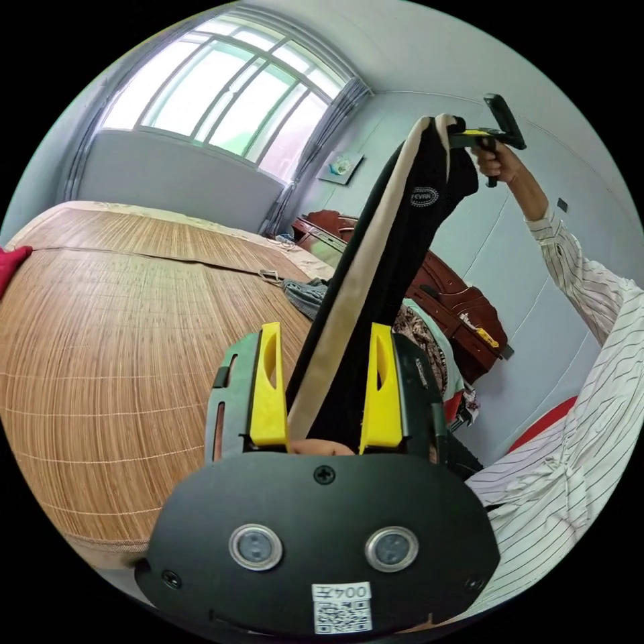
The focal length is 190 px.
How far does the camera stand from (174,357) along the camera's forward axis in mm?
302

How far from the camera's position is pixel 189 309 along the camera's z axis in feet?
1.414

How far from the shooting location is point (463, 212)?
117.2 centimetres

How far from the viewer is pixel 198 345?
14.36 inches

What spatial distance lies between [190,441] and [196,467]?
4.2 cm

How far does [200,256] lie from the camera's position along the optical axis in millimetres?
689

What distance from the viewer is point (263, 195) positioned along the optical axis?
2.019m

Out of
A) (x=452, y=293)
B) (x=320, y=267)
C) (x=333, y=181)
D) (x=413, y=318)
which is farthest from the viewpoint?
(x=333, y=181)

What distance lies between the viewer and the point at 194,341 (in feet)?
1.204

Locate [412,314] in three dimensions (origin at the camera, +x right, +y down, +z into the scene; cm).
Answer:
(41.6, -6.1, 84.1)

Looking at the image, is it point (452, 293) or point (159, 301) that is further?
point (452, 293)

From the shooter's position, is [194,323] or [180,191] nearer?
[194,323]

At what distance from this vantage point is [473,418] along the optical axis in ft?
2.817

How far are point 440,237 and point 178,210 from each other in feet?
8.691

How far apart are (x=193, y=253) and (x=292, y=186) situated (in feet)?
6.980

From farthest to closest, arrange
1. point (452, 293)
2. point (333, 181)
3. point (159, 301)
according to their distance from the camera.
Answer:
1. point (333, 181)
2. point (452, 293)
3. point (159, 301)

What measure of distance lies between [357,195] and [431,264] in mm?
1187

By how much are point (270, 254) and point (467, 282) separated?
1.565 meters

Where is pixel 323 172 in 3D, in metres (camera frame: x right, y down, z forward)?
(-0.014, -2.089, 2.034)

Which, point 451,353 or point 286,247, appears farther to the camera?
point 286,247

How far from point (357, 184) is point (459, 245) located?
1332 mm

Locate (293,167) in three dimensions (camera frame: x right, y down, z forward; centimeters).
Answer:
(-42.1, -216.0, 198.5)

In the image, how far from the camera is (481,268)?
1155 mm
